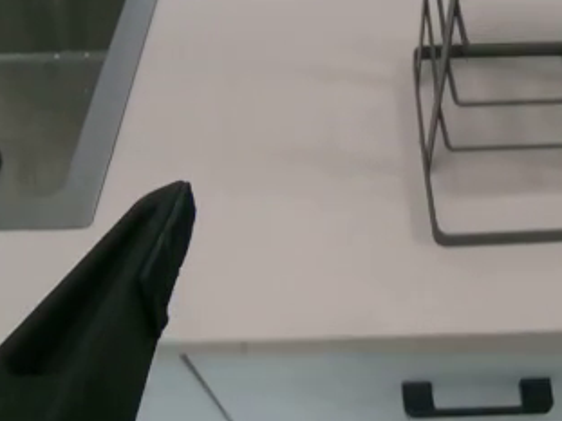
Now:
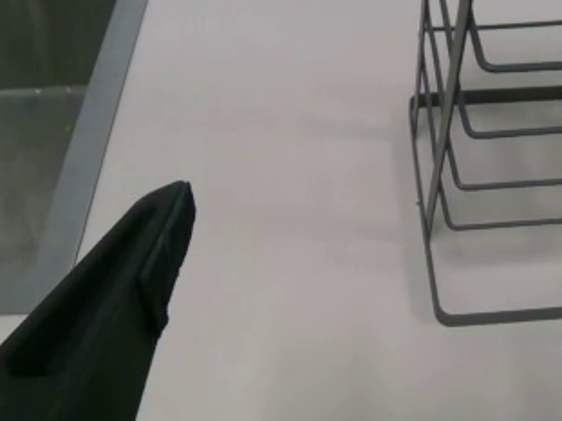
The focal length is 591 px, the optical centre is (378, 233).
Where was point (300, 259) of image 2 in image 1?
[309, 188]
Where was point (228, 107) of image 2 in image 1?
[242, 56]
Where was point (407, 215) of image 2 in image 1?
[409, 152]
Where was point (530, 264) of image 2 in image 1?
[521, 196]
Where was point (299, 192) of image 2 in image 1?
[308, 131]
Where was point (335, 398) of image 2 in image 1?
[339, 307]
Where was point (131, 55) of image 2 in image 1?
[151, 8]
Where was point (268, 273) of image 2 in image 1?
[278, 200]
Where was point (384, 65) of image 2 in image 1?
[389, 22]
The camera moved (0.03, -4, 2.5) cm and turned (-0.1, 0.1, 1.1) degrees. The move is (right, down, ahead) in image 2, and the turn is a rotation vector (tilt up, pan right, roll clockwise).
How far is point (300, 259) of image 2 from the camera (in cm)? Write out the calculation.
Same point in image 1: (309, 188)
Lens distortion: small
With the camera's turn undone = (309, 188) rotated by (0.1, -0.1, -1.1) degrees = (307, 188)
Disparity in y = 188 - 259 = -71 px
Pixels from centre = 188 - 233 = -45 px
Depth = (focal length * move down - pixels from centre * move ahead) / disparity = (591 * (-4) - (-45) * 2.5) / (-71) = (-2364 - (-112.5)) / (-71) = -2251.5 / (-71) = 31.7 cm
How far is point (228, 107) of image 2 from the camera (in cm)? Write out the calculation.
Same point in image 1: (242, 56)
Lens distortion: small
With the camera's turn undone = (242, 56) rotated by (0.1, -0.1, -1.1) degrees = (237, 57)
Disparity in y = 57 - 107 = -50 px
Pixels from centre = 57 - 233 = -176 px
Depth = (focal length * move down - pixels from centre * move ahead) / disparity = (591 * (-4) - (-176) * 2.5) / (-50) = (-2364 - (-440)) / (-50) = -1924 / (-50) = 38.5 cm
